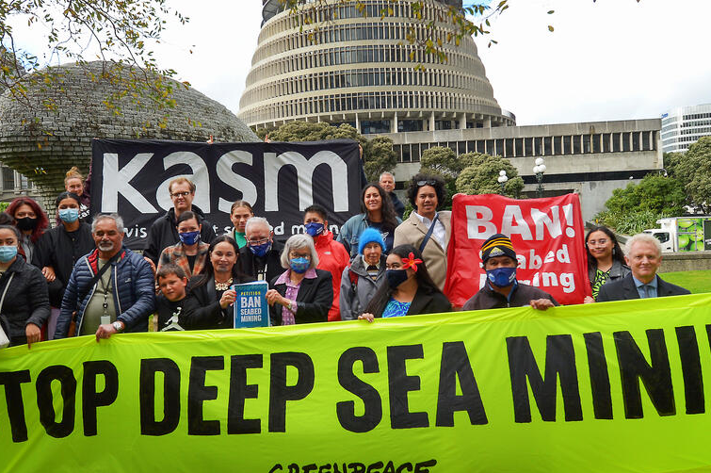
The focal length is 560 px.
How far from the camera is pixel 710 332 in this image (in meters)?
3.80

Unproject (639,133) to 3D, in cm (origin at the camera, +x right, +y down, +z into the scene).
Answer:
(3685, -1341, 7217)

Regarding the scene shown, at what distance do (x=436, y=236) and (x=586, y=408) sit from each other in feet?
7.26

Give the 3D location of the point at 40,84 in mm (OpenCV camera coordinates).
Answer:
(-5446, -2636, 9514)

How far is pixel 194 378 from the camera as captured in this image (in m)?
3.88

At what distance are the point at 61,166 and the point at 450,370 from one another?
32.3 feet

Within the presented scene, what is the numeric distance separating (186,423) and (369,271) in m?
1.80

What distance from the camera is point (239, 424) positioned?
148 inches

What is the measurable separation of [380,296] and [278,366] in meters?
0.90

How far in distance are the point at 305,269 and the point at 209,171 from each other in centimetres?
294

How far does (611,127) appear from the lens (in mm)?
73307

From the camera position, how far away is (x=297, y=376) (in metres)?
3.85

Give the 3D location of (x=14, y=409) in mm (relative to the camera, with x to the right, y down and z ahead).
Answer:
(-2496, 1262, 4068)

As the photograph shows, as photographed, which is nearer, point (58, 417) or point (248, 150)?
point (58, 417)

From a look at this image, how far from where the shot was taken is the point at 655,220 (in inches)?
1327

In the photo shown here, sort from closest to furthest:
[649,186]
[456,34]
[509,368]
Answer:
1. [509,368]
2. [456,34]
3. [649,186]

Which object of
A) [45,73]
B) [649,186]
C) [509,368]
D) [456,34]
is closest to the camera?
[509,368]

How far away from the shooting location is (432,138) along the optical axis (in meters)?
76.5

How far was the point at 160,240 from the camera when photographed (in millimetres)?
5667

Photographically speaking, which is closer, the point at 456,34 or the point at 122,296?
the point at 122,296

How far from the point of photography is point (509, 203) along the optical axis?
7.05m

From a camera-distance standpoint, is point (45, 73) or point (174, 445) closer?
point (174, 445)

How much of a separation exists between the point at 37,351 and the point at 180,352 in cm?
109
